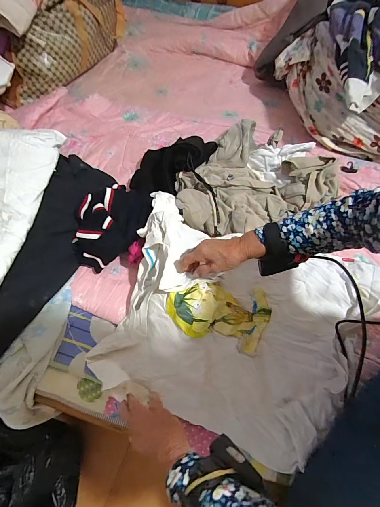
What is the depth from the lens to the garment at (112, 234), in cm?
69.6
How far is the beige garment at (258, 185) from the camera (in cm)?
68.5
